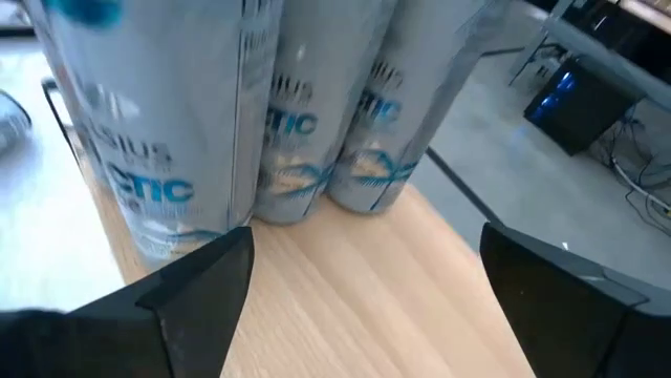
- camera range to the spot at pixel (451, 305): 0.205 m.
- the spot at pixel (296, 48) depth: 0.119 m.
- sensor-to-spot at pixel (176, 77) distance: 0.087 m.
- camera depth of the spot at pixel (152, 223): 0.132 m.
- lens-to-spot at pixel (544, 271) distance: 0.077 m.
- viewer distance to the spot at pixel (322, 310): 0.182 m.
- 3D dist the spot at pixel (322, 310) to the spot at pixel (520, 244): 0.120 m.
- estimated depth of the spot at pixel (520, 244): 0.087 m.
